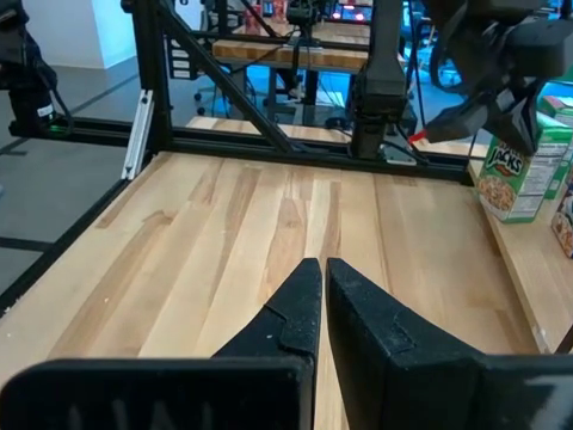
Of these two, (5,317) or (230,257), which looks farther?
(230,257)

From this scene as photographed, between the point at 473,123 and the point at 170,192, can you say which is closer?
the point at 473,123

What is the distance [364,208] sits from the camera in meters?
0.566

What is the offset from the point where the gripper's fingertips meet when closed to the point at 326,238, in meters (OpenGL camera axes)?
(0.039, -0.012, -0.392)

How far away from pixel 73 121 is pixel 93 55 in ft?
11.516

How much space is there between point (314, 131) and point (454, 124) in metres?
0.452

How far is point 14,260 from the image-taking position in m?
1.619

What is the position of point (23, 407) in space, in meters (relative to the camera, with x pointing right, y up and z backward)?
(-0.024, -0.018, -0.036)

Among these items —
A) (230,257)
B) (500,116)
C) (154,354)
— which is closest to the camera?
(154,354)

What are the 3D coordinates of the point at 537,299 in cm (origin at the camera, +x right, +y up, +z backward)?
(23.8, -8.0, -36.4)

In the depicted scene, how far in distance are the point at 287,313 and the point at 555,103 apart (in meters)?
0.563

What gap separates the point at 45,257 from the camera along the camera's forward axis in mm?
439

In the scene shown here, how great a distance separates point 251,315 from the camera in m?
0.385

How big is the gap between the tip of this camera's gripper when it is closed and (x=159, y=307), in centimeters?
31.9

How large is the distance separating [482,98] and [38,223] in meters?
2.010

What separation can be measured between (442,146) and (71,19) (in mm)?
3900

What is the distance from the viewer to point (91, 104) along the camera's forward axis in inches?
120.80

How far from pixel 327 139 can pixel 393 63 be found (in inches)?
8.21

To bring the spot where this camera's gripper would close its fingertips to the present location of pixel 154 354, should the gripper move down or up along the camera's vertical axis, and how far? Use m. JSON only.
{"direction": "down", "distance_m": 0.103}

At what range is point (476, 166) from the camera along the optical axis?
61.2cm

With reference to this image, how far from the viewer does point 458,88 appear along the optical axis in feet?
1.300

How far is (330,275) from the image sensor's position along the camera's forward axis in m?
0.093

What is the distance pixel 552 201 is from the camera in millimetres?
523

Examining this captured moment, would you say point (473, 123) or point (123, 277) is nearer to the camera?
point (473, 123)

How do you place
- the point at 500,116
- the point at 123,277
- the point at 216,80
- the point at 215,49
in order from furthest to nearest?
the point at 215,49 → the point at 216,80 → the point at 123,277 → the point at 500,116

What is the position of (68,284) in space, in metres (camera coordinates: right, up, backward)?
(-0.225, -0.072, -0.405)

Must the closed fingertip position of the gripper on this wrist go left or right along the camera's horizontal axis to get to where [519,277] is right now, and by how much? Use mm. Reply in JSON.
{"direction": "right", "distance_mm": 224}
